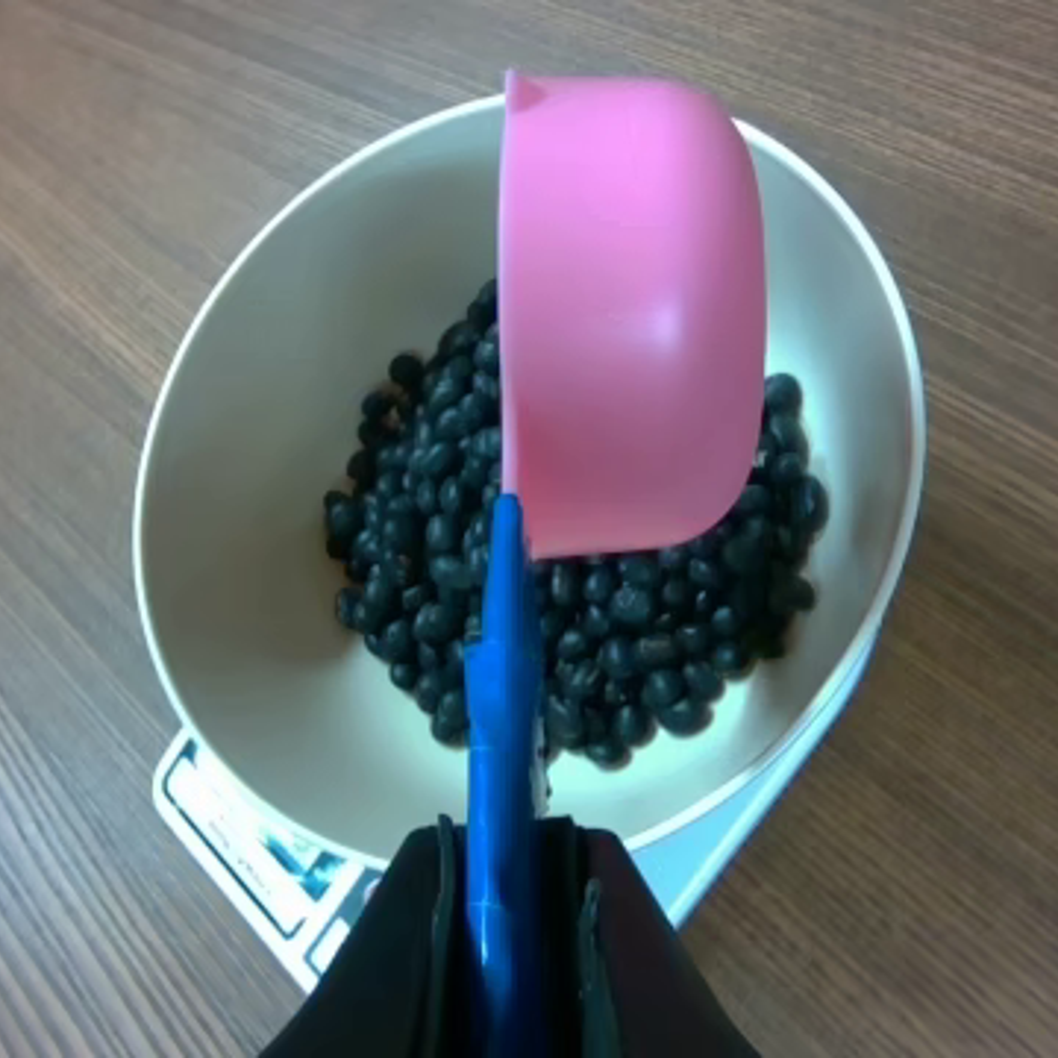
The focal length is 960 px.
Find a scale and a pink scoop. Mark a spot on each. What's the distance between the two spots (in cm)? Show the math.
Scale: at (298, 886), depth ~ 27.1 cm
Pink scoop: at (630, 268), depth ~ 12.4 cm
Difference in the image plane ~ 15.7 cm
Depth difference = 27.1 - 12.4 = 14.7 cm
Total distance = sqrt(difference in the image plane**2 + depth difference**2) = sqrt(15.7**2 + 14.7**2) = 21.5 cm
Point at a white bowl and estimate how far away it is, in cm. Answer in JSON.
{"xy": [342, 292], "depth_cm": 24.6}
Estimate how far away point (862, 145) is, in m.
0.293
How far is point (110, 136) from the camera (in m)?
0.426
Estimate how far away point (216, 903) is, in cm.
29.8
